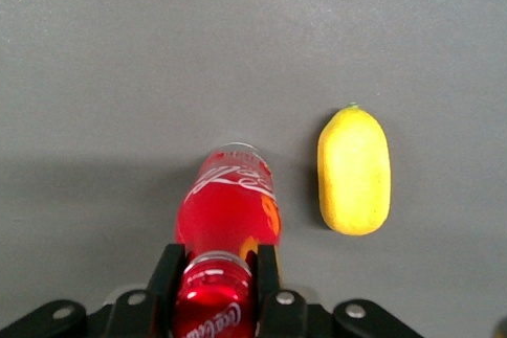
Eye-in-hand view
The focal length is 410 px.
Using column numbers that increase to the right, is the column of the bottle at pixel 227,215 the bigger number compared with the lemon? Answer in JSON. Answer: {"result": "no"}
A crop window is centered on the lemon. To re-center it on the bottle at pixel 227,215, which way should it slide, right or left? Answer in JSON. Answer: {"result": "left"}
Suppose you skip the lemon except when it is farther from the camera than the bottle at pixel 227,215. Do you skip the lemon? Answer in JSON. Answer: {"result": "no"}
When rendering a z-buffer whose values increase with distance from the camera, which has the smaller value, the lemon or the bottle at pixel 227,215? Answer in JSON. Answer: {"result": "the bottle"}
